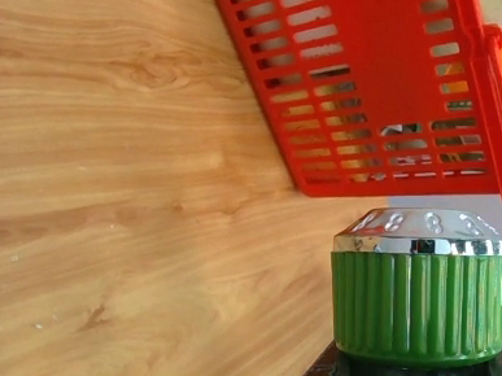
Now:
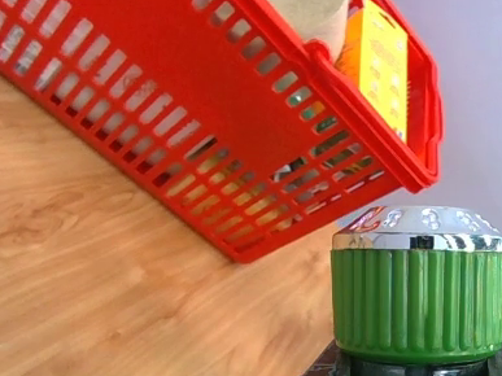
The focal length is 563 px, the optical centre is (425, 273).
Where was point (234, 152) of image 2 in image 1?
[357, 89]
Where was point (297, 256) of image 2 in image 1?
[348, 210]
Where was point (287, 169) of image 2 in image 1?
[398, 128]
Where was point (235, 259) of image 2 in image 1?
[299, 188]
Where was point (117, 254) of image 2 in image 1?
[207, 132]
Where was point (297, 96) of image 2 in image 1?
[447, 68]
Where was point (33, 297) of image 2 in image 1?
[125, 136]
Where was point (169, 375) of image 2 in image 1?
[207, 267]
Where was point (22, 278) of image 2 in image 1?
[124, 113]
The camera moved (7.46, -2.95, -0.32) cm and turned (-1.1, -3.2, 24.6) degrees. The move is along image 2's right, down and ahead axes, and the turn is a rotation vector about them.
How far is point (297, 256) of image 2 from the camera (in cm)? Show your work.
Match in image 1: (348, 210)
Lens distortion: small
Corrected for the turn = (348, 210) rotated by (1.1, 3.2, -24.6) degrees = (357, 231)
Parallax in x = 357 - 297 = 60 px
Pixels from centre = 357 - 425 = -68 px
Depth = (focal length * move right - pixels from centre * move ahead) / parallax = (563 * 7.46 - (-68) * (-0.32)) / 60 = (4199.98 - 21.76) / 60 = 4178.22 / 60 = 69.6 cm
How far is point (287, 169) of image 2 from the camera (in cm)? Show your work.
Match in image 1: (398, 128)
Lens distortion: small
Corrected for the turn = (398, 128) rotated by (1.1, 3.2, -24.6) degrees = (368, 135)
Parallax in x = 368 - 287 = 81 px
Pixels from centre = 368 - 425 = -57 px
Depth = (focal length * move right - pixels from centre * move ahead) / parallax = (563 * 7.46 - (-57) * (-0.32)) / 81 = (4199.98 - 18.24) / 81 = 4181.74 / 81 = 51.6 cm
